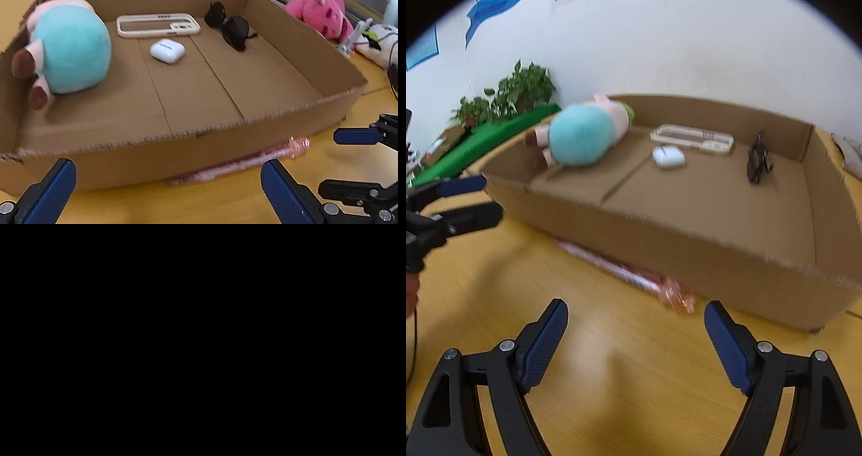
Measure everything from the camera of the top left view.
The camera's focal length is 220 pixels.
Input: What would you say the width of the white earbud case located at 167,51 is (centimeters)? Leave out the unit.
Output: 4.8
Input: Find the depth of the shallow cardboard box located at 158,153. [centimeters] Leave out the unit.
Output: 13.9
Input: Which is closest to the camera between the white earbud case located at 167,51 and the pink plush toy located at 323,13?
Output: white earbud case
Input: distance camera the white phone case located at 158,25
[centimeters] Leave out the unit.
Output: 40.2
